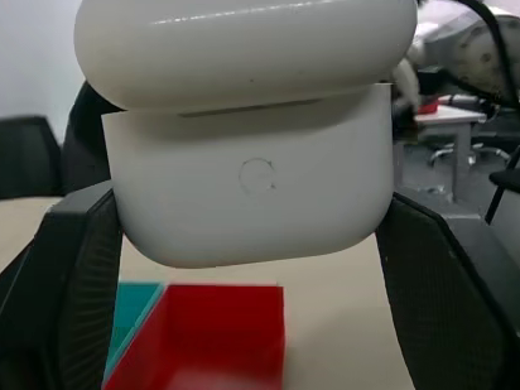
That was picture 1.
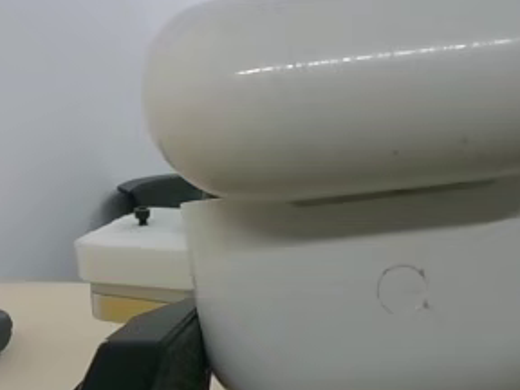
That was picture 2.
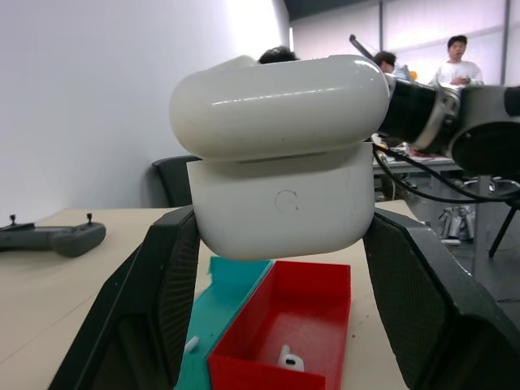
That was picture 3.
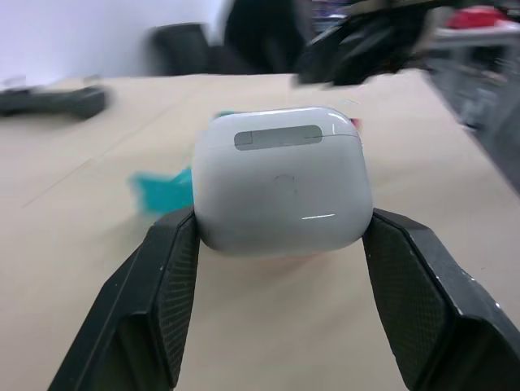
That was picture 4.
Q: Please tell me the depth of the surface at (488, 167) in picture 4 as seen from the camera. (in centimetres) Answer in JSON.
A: {"result_cm": 33.3}
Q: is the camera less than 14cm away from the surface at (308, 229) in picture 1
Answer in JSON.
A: {"result": true}
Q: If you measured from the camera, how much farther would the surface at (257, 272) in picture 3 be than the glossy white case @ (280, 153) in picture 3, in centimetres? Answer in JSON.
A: {"result_cm": 26.7}
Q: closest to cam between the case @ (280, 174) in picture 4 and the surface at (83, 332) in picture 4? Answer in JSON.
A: {"result": "surface at (83, 332) in picture 4"}
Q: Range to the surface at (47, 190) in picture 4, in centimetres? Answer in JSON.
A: {"result_cm": 33.7}
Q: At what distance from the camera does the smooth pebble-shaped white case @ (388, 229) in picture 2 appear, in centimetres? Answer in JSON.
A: {"result_cm": 8.3}
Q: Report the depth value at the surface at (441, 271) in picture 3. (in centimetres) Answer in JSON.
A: {"result_cm": 6.1}
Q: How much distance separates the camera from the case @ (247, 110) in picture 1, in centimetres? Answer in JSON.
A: {"result_cm": 8.3}
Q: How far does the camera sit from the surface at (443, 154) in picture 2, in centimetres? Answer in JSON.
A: {"result_cm": 7.3}
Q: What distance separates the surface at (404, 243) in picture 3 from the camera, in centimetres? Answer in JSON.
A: {"result_cm": 7.2}
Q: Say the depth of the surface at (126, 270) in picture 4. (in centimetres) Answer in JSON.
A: {"result_cm": 6.5}
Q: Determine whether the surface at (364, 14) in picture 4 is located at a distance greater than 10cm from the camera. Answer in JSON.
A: {"result": true}
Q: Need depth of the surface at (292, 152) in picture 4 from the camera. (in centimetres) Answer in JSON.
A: {"result_cm": 8.8}
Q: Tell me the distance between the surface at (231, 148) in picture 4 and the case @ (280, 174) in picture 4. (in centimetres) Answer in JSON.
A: {"result_cm": 1.5}
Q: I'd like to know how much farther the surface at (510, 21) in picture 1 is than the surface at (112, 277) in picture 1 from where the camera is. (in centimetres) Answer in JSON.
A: {"result_cm": 25.7}
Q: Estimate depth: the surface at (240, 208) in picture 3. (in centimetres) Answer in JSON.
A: {"result_cm": 8.5}
